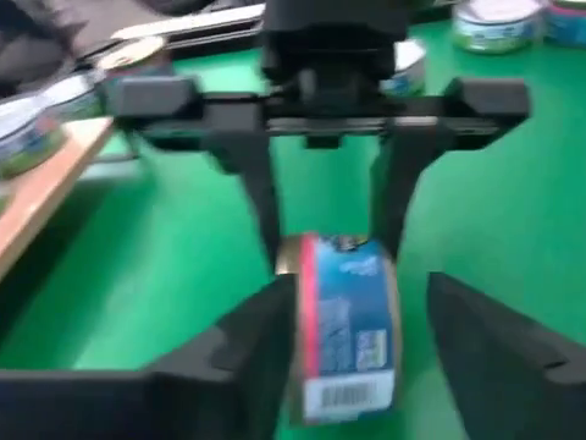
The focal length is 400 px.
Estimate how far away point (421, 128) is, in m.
0.168
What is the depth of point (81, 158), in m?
0.332
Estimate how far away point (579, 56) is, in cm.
37.1
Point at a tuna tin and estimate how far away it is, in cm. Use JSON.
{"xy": [9, 136], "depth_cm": 31.1}
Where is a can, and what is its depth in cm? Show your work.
Position in the image: (495, 23)
Opposite edges: (453, 26), (536, 26)
Span in pixels = 536 − 453 = 83 px
True span ≈ 8.0 cm
Distance = focal length × true span / span in pixels = 400 × 8.0 / 83 = 38.6 cm
